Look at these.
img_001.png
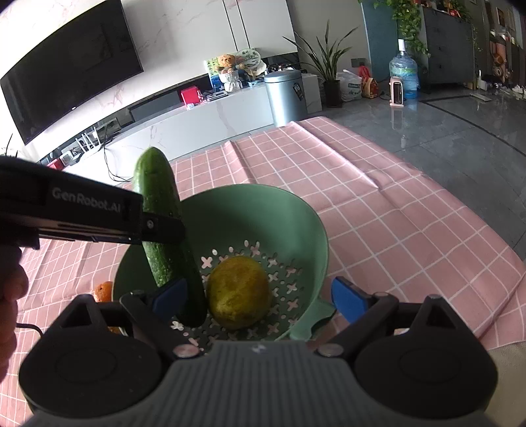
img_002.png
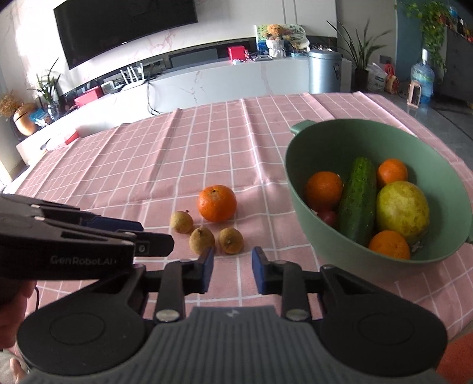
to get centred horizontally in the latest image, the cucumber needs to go left.
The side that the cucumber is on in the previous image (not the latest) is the left.
